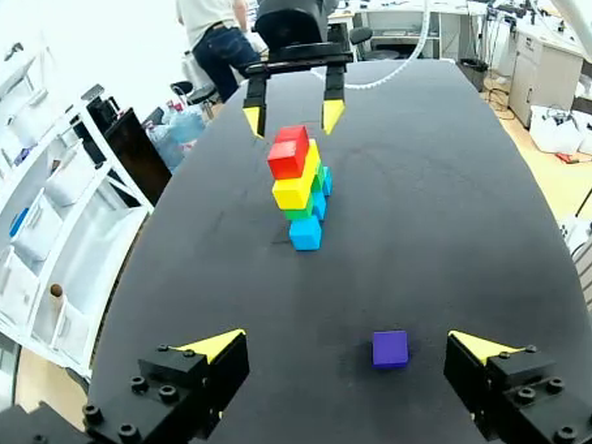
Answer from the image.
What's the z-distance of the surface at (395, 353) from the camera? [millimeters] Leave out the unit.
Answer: 206
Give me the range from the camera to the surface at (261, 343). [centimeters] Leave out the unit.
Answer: 27.8
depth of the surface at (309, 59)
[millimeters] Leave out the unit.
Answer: 274
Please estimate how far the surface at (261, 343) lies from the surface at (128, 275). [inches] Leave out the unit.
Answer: 11.5
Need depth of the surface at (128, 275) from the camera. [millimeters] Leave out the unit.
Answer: 409
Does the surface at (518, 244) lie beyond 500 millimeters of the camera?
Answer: no
